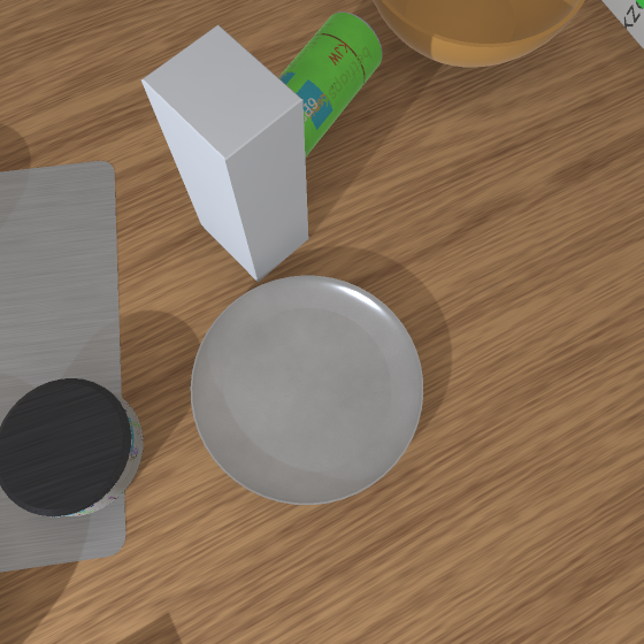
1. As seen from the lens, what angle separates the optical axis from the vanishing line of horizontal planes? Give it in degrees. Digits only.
72
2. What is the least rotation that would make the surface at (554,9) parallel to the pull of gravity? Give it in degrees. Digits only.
35
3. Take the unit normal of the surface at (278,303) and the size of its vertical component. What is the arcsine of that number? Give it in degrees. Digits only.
67
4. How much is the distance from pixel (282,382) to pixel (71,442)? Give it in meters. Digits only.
0.138
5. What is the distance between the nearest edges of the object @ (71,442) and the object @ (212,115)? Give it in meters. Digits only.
0.125
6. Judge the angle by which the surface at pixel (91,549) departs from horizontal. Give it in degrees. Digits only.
0
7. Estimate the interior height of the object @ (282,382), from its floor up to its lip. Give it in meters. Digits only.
0.013
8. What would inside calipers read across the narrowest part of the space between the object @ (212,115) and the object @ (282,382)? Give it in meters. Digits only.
0.009
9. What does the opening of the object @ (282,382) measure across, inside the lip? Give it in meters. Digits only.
0.154
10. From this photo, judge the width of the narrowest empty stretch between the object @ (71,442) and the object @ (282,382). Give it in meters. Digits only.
0.037
